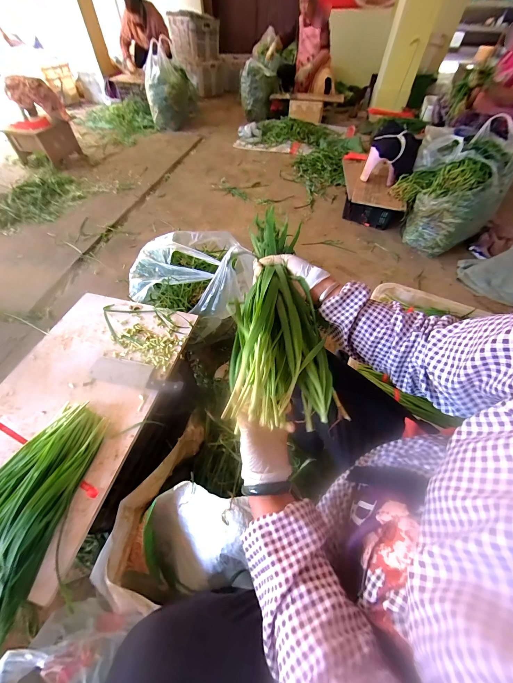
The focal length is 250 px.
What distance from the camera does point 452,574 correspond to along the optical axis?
0.653ft

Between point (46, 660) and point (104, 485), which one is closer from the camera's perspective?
point (46, 660)

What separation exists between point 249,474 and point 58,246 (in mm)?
1934

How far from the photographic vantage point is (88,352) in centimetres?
72.5

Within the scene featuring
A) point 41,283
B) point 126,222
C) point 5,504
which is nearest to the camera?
point 5,504

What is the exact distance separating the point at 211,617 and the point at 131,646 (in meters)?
0.10

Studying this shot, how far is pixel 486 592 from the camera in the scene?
0.18 metres

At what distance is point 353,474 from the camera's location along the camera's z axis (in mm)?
414

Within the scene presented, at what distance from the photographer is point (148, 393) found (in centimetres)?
65.3

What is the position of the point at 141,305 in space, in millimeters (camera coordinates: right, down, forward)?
(-377, -118, 838)

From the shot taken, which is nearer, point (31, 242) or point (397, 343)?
point (397, 343)

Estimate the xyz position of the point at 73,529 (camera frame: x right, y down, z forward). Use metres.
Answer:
(-0.354, 0.365, 0.493)

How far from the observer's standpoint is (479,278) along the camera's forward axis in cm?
153.2

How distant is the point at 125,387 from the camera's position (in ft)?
2.20

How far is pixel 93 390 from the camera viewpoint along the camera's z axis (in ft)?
2.16

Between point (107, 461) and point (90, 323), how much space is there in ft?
1.46

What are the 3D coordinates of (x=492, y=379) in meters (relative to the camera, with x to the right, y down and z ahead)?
(0.255, 0.041, 0.275)

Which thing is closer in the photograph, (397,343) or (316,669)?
(316,669)

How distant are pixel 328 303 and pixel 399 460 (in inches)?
10.29

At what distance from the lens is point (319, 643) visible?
0.787 ft

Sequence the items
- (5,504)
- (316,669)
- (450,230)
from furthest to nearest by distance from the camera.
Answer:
(450,230) → (5,504) → (316,669)

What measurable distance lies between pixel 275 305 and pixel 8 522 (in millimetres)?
609

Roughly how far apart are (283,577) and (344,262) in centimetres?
167.1
